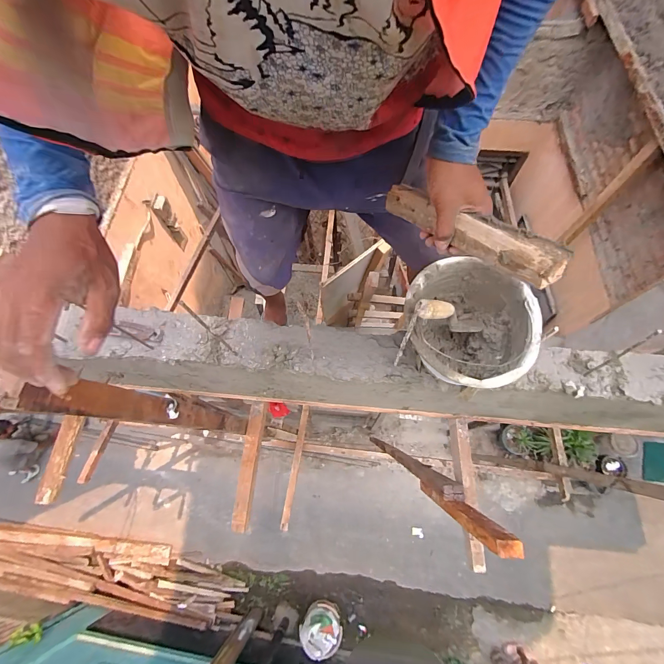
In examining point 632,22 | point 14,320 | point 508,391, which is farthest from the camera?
point 632,22

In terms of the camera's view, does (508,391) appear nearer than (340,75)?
No

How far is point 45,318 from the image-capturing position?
265mm

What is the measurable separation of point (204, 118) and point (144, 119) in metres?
0.101

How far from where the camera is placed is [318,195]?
57.5 centimetres

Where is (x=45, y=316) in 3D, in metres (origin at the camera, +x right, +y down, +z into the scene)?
(-0.230, -0.012, 0.265)

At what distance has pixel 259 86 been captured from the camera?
27.0cm

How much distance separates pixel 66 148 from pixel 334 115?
250 mm

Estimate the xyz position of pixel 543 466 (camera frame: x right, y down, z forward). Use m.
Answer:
(1.366, 0.867, 2.131)

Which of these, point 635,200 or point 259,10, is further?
point 635,200

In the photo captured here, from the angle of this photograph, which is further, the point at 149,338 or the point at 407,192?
the point at 149,338

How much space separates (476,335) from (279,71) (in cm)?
57.7

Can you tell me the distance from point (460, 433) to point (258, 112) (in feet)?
3.287

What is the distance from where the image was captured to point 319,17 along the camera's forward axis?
20.7 centimetres

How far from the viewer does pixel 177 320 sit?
0.787 m

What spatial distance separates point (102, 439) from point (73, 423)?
3.982 ft

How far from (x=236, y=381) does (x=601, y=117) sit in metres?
2.576

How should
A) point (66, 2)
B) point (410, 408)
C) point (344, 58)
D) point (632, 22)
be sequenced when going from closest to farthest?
1. point (344, 58)
2. point (66, 2)
3. point (410, 408)
4. point (632, 22)

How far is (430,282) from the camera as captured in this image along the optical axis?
2.277ft

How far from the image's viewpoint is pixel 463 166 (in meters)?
0.398

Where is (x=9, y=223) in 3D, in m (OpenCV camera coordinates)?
(-1.541, -0.519, 1.579)

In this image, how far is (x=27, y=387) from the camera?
35.4 centimetres

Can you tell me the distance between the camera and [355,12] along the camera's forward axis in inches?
7.86
